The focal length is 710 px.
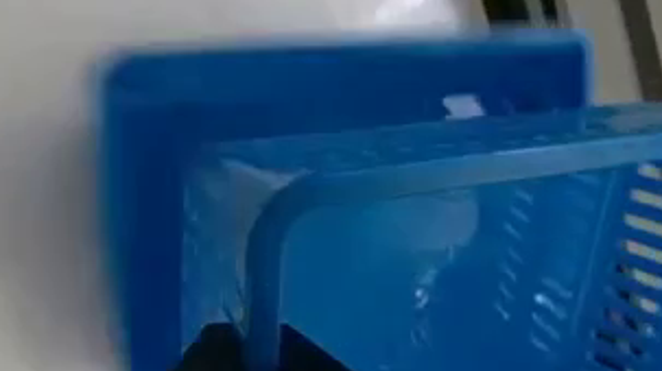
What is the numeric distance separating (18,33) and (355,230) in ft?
0.377

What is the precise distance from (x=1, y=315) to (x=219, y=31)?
0.115 metres

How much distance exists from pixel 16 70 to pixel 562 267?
0.547ft

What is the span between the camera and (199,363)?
8.7cm

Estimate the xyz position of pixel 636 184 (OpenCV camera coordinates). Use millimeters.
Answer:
(78, 0, 204)

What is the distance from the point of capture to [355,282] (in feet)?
0.619

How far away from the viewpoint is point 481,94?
232 mm

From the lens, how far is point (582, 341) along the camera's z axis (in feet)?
0.709

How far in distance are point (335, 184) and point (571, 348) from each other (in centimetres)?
15.4

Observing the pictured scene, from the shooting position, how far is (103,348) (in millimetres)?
222

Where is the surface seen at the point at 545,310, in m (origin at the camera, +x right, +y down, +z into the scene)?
(0.059, 0.036, 0.214)

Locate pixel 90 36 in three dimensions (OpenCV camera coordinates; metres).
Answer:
(-0.074, -0.046, 0.215)

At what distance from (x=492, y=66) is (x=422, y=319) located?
0.080 metres

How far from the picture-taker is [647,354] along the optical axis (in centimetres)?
20.5

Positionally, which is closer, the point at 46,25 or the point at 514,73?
the point at 46,25

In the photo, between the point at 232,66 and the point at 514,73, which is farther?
the point at 514,73

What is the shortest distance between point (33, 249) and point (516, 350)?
0.481 ft

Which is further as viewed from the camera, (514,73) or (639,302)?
(514,73)

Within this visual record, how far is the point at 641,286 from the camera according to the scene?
206 millimetres

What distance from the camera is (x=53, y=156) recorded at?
21.1cm

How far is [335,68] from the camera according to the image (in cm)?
21.4
